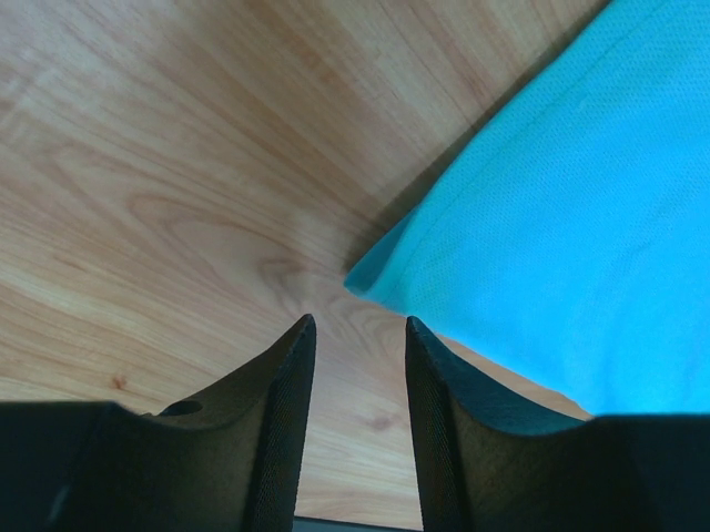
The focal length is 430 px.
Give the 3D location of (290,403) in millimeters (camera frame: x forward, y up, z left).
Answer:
(95, -30, 16)

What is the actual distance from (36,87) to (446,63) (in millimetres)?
95

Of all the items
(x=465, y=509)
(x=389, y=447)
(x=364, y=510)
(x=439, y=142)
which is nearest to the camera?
(x=465, y=509)

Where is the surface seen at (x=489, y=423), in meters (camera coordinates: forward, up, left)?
(0.065, -0.023, -0.019)

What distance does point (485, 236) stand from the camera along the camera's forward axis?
0.15 meters

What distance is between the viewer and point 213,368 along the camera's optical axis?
0.17m

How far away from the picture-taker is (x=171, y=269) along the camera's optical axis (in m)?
0.13

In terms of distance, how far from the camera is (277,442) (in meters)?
0.08

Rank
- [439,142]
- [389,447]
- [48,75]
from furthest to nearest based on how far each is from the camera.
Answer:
[389,447] > [439,142] > [48,75]

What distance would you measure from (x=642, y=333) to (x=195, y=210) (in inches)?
9.14

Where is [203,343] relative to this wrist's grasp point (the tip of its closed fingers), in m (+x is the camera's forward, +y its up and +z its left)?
(0.011, -0.007, 0.058)

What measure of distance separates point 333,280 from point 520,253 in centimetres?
7.3

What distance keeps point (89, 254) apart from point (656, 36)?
0.17m

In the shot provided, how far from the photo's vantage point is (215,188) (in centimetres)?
11.9

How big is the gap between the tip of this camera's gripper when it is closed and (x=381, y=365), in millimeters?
53

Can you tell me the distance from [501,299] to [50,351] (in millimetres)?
169

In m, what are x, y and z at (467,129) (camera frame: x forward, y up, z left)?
(0.124, 0.040, -0.030)

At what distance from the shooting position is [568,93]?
0.12 meters

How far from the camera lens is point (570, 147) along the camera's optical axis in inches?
5.38

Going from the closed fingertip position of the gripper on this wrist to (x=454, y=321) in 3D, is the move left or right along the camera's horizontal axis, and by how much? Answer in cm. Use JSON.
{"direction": "right", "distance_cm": 3.9}

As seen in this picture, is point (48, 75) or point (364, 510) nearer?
point (48, 75)

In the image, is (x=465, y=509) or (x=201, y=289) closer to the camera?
(x=465, y=509)

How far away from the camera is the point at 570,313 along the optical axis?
7.91 inches

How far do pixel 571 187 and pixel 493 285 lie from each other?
0.05 metres

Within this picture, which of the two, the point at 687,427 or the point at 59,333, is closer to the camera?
the point at 687,427

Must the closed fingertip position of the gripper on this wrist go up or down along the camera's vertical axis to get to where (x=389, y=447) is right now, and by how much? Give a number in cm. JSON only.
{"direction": "down", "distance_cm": 8.5}

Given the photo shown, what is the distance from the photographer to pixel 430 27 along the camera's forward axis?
0.10 metres
